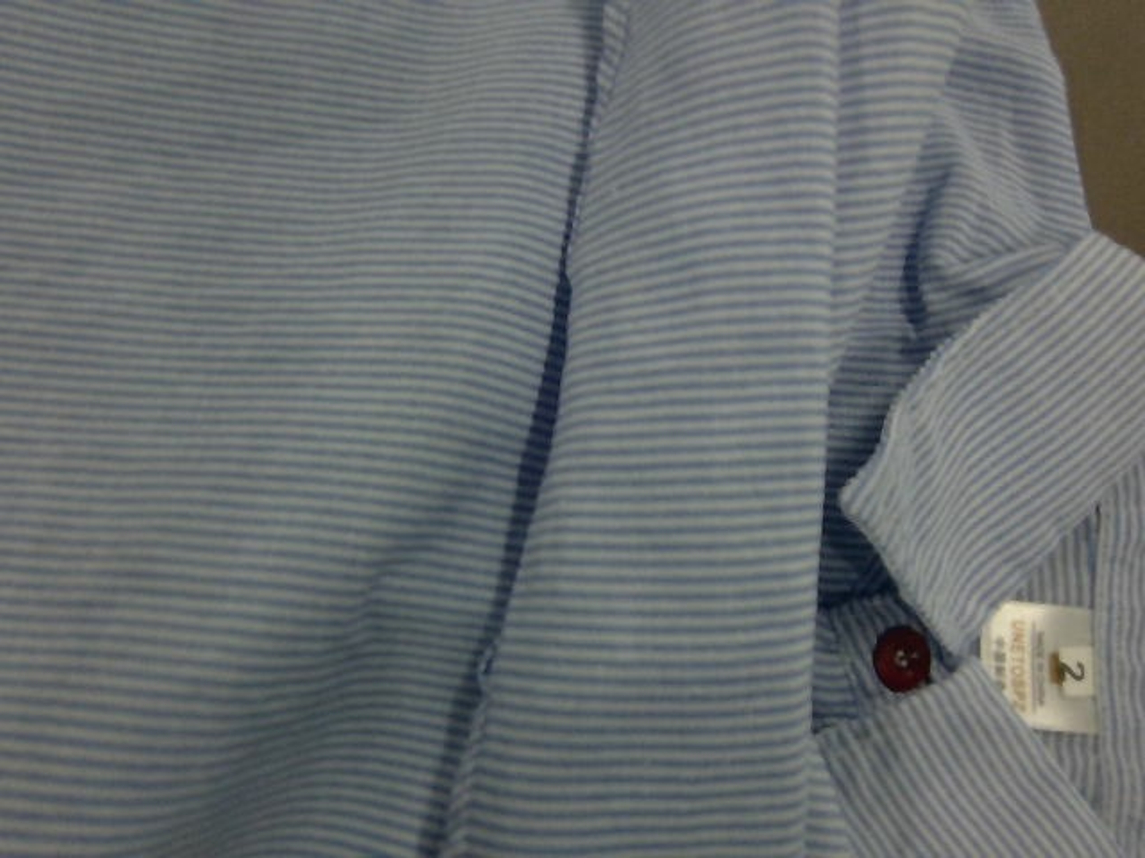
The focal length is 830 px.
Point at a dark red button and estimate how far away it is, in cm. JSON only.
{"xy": [902, 658], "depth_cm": 16.3}
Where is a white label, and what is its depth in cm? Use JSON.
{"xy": [1038, 655], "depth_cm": 17.2}
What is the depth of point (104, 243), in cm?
16.4
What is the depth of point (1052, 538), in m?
0.168
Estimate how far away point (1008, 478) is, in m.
0.169
